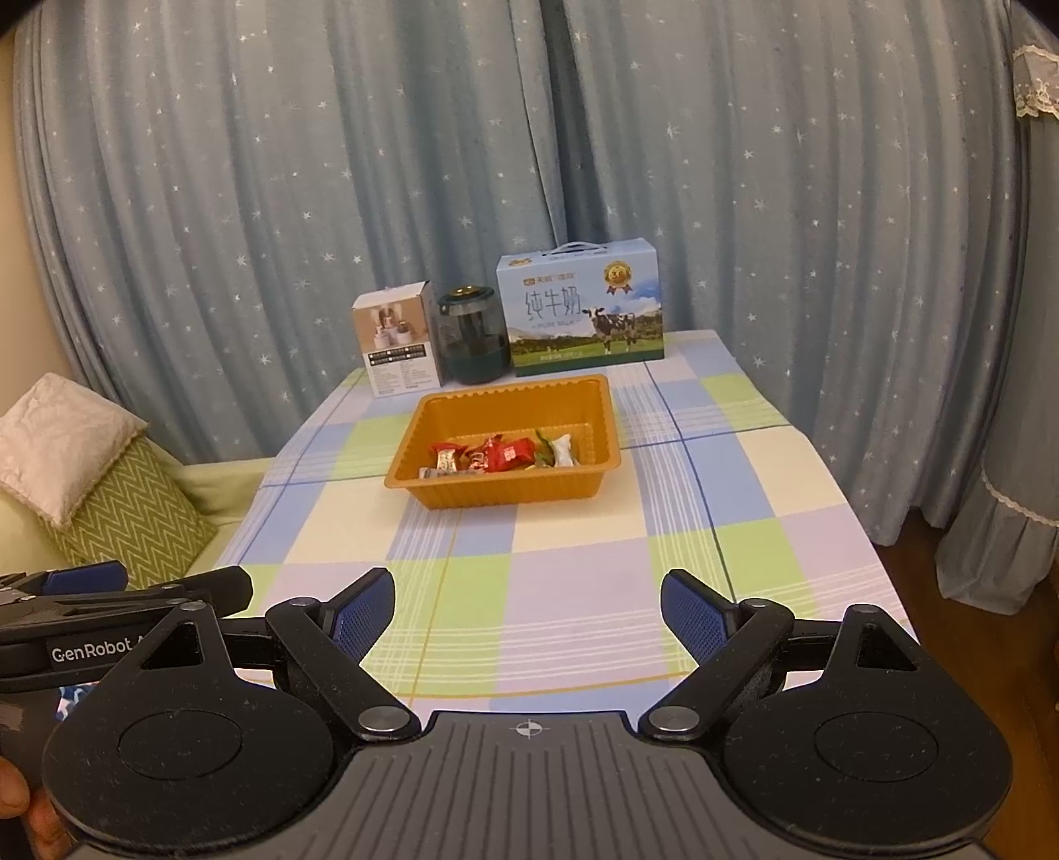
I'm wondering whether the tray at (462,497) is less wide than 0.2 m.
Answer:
no
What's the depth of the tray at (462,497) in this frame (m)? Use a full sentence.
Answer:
The camera sees the tray at (462,497) at a depth of 0.586 m.
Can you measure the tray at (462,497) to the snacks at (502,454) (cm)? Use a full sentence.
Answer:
A string stretched from the tray at (462,497) to the snacks at (502,454) would measure 8.8 cm.
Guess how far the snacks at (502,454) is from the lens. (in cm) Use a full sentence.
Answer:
Looking through the camera, the snacks at (502,454) is about 64.3 cm away.
